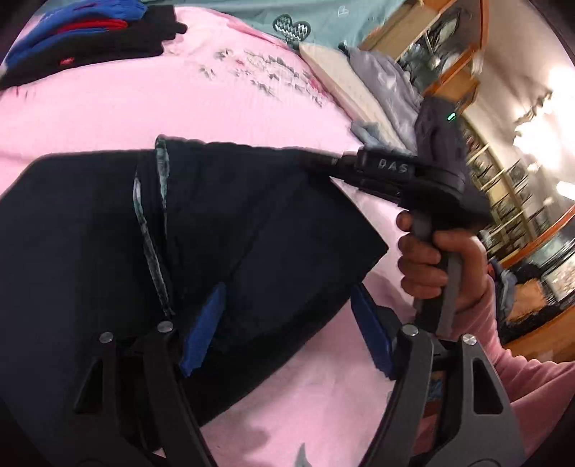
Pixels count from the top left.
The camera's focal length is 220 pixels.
Identify the one closer to the camera: the spot at pixel (138, 84) or the spot at pixel (313, 402). The spot at pixel (313, 402).
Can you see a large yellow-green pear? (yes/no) No
Measure the straight-line distance from the spot at pixel (433, 257) to the pink bedspread @ (143, 104). Measure in cm. No need to be exact. Answer "none" if you can't see it. It's about 30 cm.
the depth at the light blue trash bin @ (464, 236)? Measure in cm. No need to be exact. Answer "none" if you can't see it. none
Any dark navy pants in view? (yes/no) Yes
